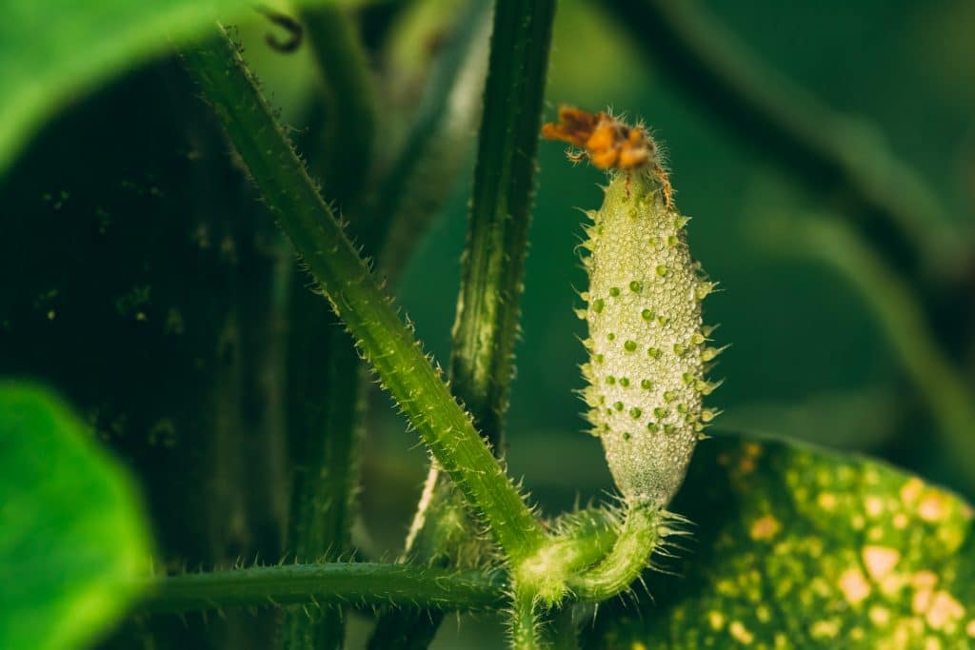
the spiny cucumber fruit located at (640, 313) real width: 16mm
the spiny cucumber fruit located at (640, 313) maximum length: 46mm
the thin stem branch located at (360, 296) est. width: 6mm
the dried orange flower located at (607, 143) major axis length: 15mm
